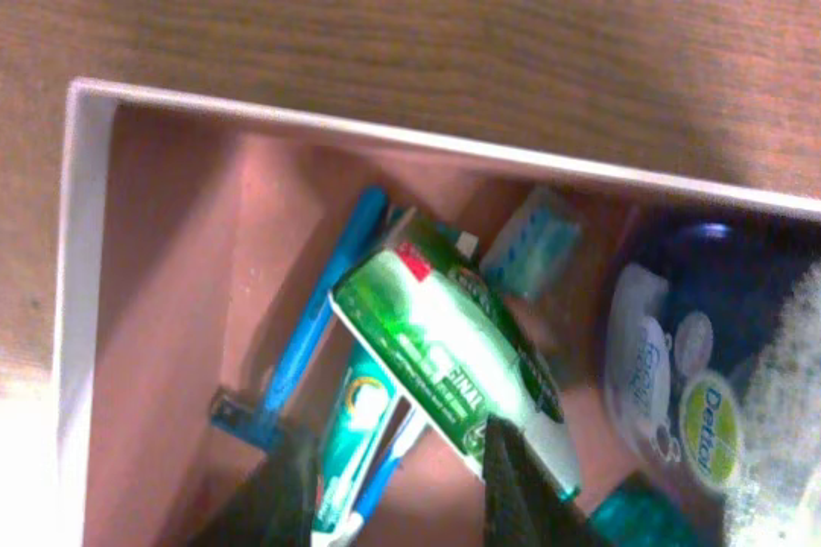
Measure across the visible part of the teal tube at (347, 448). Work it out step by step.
Real span ≈ 2.0 cm
Edges: (324, 441), (373, 456)
Apparent span = √((373 − 324)² + (456 − 441)²) = 51 px
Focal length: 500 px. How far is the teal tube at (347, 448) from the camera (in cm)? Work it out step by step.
Distance from the camera = focal length × real span ÷ apparent span = 500 × 2.0 ÷ 51 = 19.6 cm
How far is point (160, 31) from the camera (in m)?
0.188
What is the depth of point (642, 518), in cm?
19.2
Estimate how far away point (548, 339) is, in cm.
18.5
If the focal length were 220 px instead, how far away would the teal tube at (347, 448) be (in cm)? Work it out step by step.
Distance from the camera = focal length × real span ÷ apparent span = 220 × 2.0 ÷ 51 = 8.6 cm
